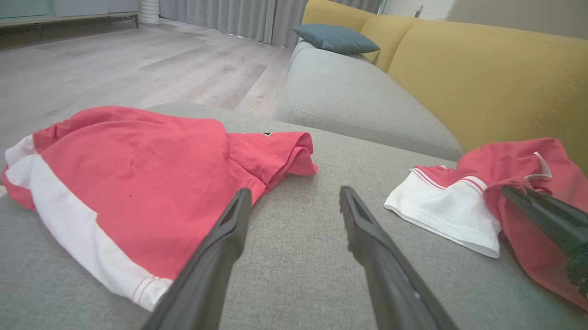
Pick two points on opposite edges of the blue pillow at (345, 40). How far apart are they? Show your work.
Physical span: about 64.8 cm
Edges: (294, 28), (380, 49)
Apparent span = sqrt((380 - 294)^2 + (49 - 28)^2) = 89 px
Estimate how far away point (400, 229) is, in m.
0.243
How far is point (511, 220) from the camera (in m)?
0.233
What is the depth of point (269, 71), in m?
2.056
